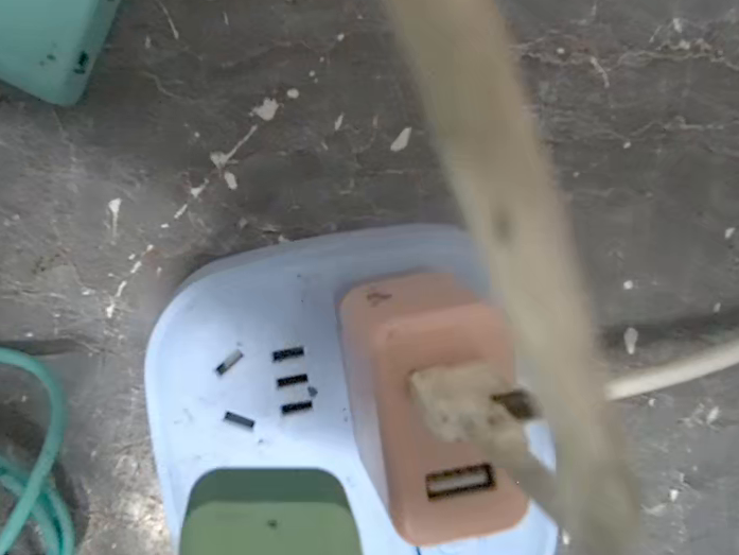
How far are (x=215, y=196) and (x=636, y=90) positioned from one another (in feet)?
0.39

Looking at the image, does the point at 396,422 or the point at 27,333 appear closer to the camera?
the point at 396,422

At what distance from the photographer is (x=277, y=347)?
0.17 m

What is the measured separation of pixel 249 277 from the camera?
0.541ft

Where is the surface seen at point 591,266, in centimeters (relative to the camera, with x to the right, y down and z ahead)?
(6.1, -0.3, 21.0)

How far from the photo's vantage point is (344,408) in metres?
0.17

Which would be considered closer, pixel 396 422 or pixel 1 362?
pixel 396 422

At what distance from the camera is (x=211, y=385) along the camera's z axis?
167 mm

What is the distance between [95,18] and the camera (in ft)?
0.53

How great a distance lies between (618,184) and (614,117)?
1.7 cm

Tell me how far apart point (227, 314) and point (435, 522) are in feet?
0.22

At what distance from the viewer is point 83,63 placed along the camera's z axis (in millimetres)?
172

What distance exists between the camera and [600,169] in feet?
0.68

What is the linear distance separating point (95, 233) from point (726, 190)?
175 mm

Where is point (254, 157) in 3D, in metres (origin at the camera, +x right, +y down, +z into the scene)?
(-0.032, -0.030, 0.190)

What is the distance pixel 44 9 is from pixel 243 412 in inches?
3.85

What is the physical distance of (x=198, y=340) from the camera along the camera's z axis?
16.5 centimetres

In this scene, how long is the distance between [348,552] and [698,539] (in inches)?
6.94

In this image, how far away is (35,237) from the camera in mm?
184

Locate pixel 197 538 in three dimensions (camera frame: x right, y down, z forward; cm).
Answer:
(-2.2, 3.1, 8.8)
